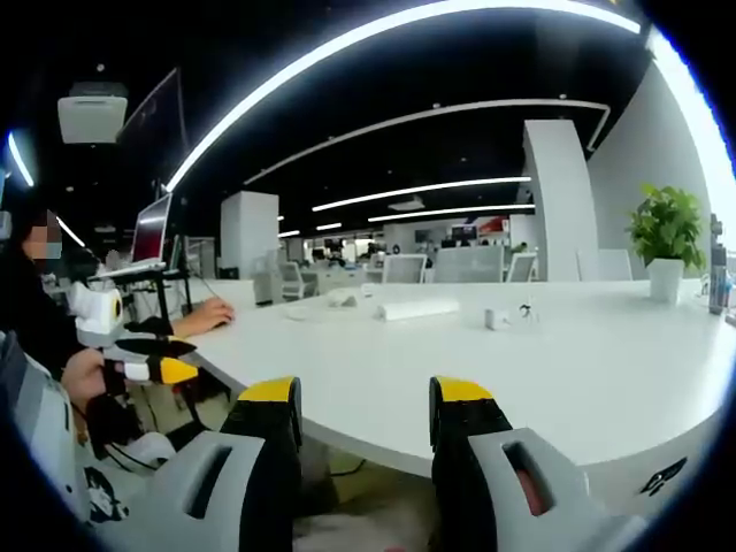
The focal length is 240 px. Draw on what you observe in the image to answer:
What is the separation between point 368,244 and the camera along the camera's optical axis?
466.5cm

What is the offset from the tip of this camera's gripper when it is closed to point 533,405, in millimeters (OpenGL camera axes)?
(154, -75, -46)

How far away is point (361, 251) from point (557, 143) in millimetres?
3881

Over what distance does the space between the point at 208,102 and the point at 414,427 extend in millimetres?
3315

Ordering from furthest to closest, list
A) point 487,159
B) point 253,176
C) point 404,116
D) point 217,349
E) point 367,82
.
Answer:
point 253,176
point 487,159
point 404,116
point 367,82
point 217,349

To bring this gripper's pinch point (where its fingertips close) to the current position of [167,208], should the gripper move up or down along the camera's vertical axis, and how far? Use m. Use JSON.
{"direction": "up", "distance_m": 0.281}

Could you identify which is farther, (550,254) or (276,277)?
(276,277)

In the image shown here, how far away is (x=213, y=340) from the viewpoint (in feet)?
1.422

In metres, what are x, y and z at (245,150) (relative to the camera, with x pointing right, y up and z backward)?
(-1.947, 2.008, -3.210)

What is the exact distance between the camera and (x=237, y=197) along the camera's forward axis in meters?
4.369

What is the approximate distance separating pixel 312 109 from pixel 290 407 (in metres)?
3.292

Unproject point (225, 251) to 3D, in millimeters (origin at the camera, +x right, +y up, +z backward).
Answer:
(-2961, 492, -4525)

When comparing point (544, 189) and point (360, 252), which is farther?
point (360, 252)

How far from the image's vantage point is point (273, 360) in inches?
13.81

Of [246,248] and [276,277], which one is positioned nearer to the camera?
[276,277]

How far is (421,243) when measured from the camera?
484.6 centimetres

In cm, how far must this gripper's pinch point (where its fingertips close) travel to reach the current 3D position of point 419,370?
19.8

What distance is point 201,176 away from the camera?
3.662 m

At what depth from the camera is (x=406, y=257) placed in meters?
2.215

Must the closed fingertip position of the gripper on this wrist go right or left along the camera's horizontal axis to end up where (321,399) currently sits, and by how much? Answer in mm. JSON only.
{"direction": "left", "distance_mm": 61}

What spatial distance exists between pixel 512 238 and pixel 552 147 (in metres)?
2.408

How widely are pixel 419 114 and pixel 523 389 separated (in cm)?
314.8

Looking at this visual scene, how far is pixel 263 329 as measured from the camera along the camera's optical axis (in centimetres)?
53.4

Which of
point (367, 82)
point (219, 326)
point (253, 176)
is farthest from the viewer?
point (253, 176)

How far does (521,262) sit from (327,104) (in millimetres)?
2735

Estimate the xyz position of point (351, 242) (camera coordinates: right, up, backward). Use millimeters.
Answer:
(-299, 645, -4801)

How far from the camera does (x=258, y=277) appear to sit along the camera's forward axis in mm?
4337
